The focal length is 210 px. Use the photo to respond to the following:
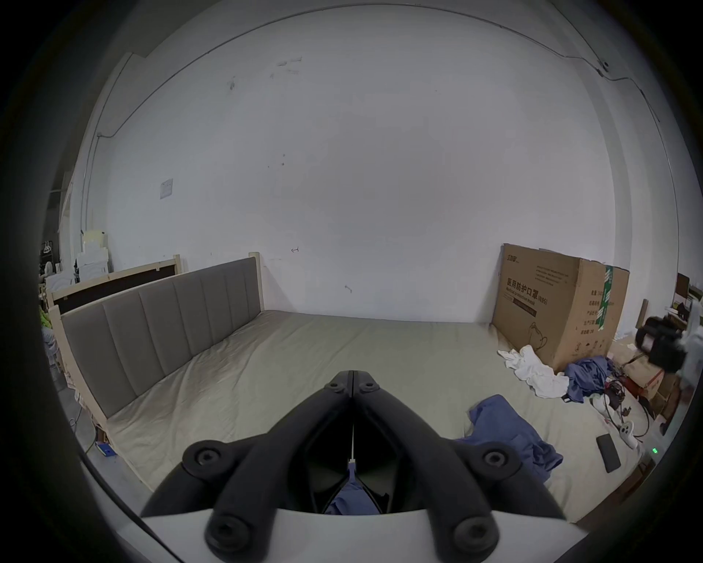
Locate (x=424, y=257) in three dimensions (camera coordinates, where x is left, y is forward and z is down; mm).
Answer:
(-404, 1113, -139)

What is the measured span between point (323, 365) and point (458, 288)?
871mm

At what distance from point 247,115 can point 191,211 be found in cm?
86.4

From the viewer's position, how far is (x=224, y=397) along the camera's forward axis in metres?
0.52

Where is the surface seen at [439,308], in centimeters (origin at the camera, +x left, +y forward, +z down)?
(-51.9, 116.4, 15.4)

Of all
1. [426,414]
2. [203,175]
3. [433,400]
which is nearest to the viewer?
[426,414]

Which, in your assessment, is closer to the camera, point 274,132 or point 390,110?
point 390,110

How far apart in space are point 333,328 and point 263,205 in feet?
2.86

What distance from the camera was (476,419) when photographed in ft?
1.46

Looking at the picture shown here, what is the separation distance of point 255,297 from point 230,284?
9.85 inches

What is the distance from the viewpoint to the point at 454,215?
1.03m

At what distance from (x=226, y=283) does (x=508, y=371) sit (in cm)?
136.5

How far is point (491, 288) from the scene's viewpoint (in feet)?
3.56

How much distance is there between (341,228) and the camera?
3.768ft

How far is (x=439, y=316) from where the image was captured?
1.17 m

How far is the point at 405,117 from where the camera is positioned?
934mm

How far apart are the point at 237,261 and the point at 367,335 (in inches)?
32.10

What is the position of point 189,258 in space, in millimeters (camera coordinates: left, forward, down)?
(1348, 1373, -196)

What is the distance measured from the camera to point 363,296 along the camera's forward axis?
122.0 cm

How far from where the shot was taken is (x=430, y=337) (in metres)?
0.98

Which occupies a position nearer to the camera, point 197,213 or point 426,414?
point 426,414

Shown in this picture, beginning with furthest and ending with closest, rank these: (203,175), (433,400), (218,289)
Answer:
(203,175) → (218,289) → (433,400)

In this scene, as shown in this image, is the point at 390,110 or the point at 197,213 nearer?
the point at 390,110
